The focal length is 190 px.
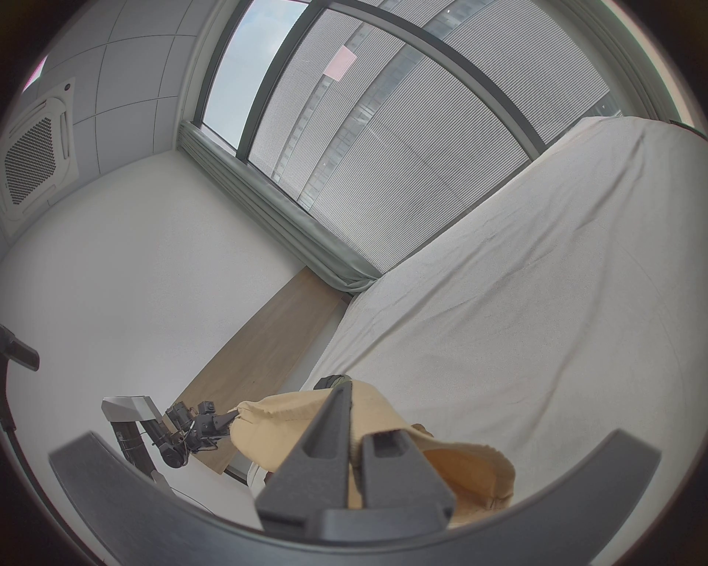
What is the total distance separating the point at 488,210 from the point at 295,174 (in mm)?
1305

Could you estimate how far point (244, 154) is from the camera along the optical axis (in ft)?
4.44

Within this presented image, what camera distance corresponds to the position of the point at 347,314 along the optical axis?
4.503 ft

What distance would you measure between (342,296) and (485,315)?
1227 millimetres

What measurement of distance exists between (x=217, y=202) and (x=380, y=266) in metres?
1.52

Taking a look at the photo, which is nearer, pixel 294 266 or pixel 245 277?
pixel 245 277

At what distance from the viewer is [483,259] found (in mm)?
532

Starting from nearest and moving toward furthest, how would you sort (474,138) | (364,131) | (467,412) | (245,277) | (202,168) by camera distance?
(467,412) → (474,138) → (364,131) → (245,277) → (202,168)

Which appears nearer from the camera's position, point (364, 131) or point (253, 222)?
point (364, 131)

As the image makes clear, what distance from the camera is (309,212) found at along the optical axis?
4.726 ft

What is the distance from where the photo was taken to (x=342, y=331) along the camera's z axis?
3.892 feet

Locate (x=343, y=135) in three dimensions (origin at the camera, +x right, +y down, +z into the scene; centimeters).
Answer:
(-6.6, -95.3, 103.8)

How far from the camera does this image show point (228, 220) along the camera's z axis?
1356 mm

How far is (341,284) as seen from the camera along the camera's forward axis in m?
1.46

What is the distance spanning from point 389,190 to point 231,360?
54.54 inches

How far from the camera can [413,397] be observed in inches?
15.25

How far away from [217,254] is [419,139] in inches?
59.55

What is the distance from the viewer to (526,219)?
45.3cm

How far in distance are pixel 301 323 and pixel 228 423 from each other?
3.166ft

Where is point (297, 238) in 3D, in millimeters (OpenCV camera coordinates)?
(-430, -341, 1397)

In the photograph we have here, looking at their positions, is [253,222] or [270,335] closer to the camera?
[270,335]

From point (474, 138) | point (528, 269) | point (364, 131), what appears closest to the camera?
point (528, 269)

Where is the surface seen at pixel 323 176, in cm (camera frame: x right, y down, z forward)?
(-21.4, -75.9, 124.4)
